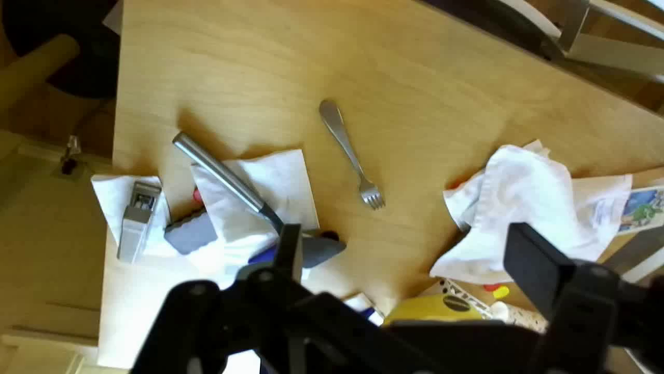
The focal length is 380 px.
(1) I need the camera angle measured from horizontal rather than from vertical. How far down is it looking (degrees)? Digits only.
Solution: 53
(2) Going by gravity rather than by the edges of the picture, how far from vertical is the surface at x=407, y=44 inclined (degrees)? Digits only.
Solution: 90
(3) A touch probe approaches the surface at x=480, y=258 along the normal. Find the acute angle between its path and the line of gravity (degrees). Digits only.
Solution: 22
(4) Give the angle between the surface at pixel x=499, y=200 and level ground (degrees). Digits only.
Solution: 28
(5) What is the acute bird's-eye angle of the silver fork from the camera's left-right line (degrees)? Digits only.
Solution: 65
